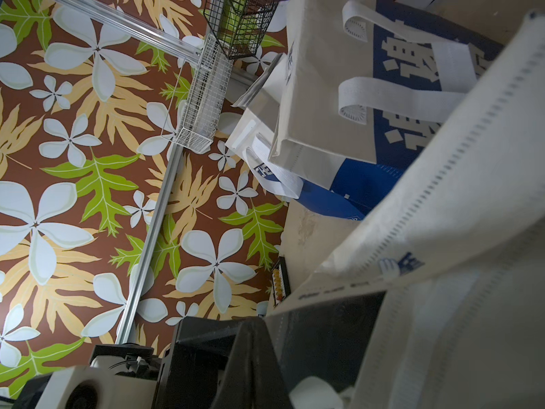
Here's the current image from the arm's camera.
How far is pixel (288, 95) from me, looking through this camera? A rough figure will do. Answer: It's 0.21 metres away.
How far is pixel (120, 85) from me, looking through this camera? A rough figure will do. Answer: It's 0.65 metres away.
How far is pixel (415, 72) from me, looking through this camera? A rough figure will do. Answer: It's 0.25 metres away.
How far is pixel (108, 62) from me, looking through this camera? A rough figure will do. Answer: It's 0.64 metres away.
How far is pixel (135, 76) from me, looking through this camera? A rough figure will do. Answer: It's 0.67 metres away.
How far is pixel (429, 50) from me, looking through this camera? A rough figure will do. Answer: It's 0.26 metres away.
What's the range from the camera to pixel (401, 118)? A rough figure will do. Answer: That's 0.23 metres.
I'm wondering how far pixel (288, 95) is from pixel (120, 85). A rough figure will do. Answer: 0.69 metres or so.
